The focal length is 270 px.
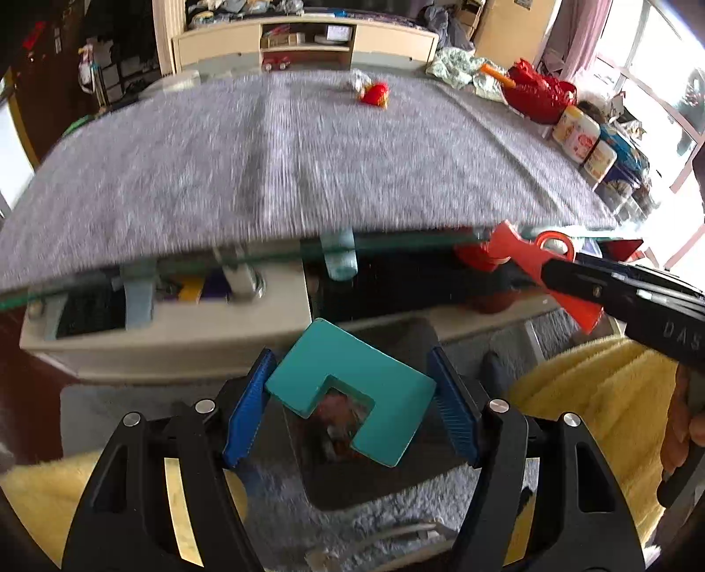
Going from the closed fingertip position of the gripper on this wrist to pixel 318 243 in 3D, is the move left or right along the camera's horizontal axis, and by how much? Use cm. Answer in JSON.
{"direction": "left", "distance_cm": 2.2}

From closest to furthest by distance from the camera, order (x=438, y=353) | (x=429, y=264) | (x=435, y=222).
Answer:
(x=438, y=353)
(x=435, y=222)
(x=429, y=264)

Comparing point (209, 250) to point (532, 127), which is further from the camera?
point (532, 127)

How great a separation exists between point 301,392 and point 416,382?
0.147 ft

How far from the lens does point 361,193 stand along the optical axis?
0.20 metres

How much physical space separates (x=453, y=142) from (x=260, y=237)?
9.78 inches

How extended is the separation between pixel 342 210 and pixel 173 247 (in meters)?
0.12

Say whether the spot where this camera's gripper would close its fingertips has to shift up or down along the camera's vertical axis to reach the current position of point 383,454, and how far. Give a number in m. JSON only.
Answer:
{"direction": "down", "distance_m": 0.028}

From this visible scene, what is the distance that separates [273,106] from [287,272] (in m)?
0.21

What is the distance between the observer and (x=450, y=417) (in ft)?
0.28

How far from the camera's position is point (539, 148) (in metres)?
0.34

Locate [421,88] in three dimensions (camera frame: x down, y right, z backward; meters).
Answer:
(-0.350, 0.122, -0.384)

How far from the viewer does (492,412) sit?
2.71 inches

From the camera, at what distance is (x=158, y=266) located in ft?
0.48

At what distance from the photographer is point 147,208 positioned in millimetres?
165

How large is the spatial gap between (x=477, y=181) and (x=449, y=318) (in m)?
0.34

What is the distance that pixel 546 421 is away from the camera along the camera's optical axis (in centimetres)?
6.6

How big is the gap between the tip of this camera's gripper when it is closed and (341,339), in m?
0.03

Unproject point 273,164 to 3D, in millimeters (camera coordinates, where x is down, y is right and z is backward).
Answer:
(-97, -66, -201)

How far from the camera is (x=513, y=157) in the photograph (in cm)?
28.4

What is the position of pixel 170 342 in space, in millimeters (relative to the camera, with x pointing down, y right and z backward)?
(72, -221, -269)

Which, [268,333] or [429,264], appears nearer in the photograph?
[268,333]

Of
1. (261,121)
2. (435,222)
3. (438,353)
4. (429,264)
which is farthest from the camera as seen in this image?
(429,264)

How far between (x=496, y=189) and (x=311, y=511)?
0.56 meters

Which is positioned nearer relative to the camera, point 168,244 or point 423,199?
point 168,244

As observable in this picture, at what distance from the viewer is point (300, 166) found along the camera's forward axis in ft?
0.68

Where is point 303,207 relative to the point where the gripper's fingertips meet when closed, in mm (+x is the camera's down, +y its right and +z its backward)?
(-87, -35, -50)
